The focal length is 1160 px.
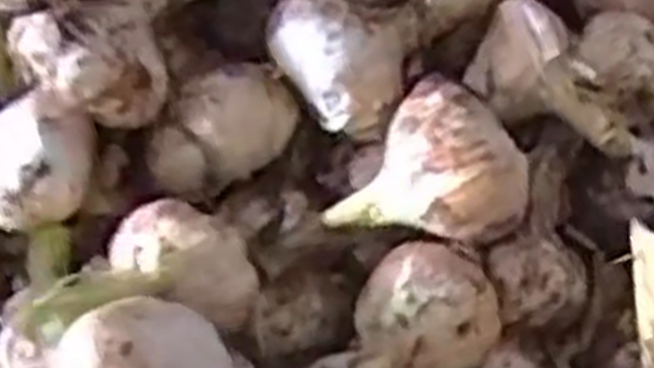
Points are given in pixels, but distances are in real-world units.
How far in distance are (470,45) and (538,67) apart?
0.039 meters

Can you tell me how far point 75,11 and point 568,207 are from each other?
19.0 centimetres

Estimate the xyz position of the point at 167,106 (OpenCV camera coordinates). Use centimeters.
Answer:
(-5.5, -2.7, 42.0)

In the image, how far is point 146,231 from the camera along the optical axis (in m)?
0.406

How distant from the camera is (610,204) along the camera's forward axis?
0.444 metres

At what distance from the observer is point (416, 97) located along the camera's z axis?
397 mm

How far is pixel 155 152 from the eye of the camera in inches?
17.15

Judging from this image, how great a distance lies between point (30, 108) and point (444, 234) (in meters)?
0.147

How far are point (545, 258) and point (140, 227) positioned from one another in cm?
14.6

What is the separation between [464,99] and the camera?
0.396 m

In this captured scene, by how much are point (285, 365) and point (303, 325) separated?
0.018m

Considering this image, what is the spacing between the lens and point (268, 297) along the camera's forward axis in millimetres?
417

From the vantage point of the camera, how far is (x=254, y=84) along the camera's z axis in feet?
1.393

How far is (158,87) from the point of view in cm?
41.6

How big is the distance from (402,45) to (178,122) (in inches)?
3.40

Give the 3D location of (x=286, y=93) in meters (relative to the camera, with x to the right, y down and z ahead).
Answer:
(-0.014, -0.033, 0.426)

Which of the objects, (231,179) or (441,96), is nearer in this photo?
(441,96)

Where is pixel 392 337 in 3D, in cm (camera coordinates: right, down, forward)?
(2.2, 5.1, 38.5)

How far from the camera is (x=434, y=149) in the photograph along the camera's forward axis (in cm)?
38.6

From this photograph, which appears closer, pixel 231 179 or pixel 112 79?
pixel 112 79

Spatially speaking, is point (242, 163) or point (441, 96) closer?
point (441, 96)
